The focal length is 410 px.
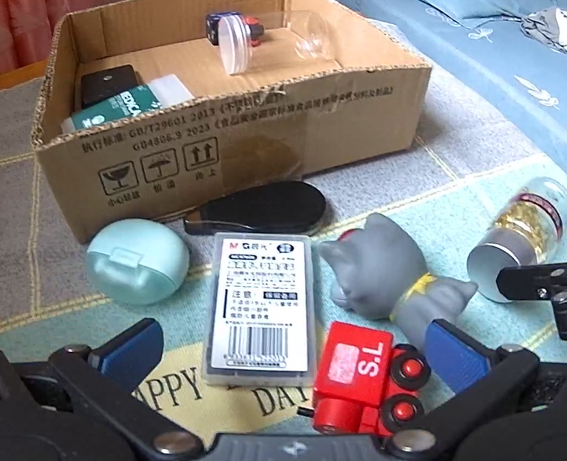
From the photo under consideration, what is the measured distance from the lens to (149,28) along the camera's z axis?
0.373 m

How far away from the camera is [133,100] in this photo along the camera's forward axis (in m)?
0.234

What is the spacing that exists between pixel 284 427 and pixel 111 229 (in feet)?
0.460

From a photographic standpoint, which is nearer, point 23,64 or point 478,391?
point 478,391

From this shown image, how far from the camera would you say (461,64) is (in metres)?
0.741

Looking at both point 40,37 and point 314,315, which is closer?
point 314,315

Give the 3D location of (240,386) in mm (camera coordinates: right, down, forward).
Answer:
(-21, 75, 186)

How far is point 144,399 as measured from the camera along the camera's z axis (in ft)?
0.582

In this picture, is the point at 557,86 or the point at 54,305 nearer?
the point at 54,305

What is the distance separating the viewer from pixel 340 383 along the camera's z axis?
6.36 inches

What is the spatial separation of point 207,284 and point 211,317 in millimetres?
27

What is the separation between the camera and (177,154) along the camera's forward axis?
215 millimetres

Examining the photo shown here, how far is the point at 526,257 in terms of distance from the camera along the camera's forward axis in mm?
194

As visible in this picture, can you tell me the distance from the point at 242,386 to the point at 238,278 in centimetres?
5.7

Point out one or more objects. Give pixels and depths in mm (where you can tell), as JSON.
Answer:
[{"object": "cardboard box", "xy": [244, 154], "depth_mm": 238}, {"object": "red toy train", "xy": [362, 378], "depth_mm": 162}, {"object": "green-labelled bottle", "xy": [124, 108]}, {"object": "mint egg-shaped case", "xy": [135, 261], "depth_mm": 202}, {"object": "black oval case", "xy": [261, 208], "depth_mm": 244}, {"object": "clear labelled box", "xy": [263, 307]}]

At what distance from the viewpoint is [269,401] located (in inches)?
7.15

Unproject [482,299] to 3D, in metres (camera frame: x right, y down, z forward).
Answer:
(0.120, 0.042, 0.223)

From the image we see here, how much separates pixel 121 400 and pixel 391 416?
11.7cm
